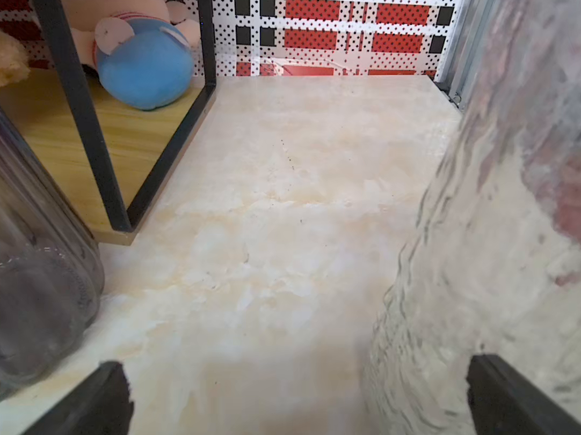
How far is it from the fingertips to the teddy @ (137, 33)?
0.306m.
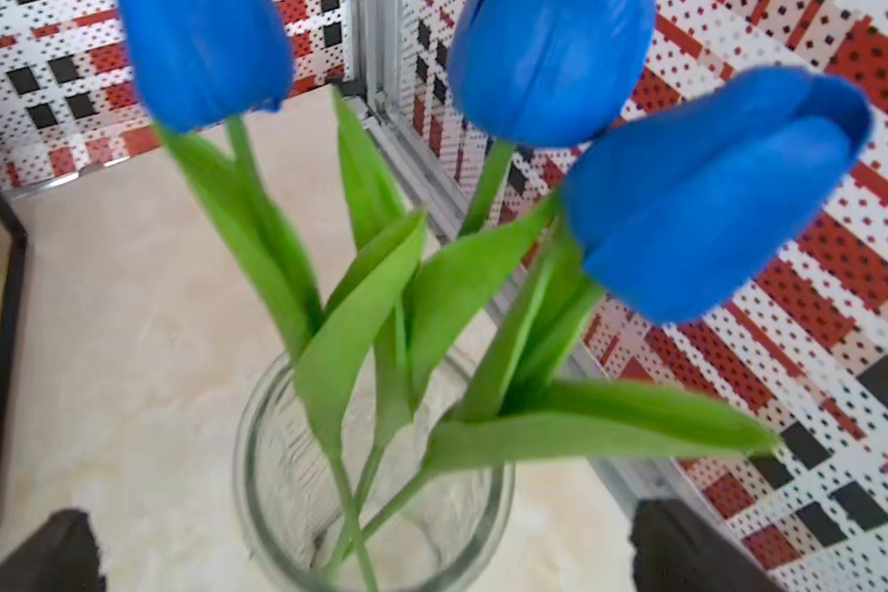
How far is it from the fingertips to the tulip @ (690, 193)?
0.072m.
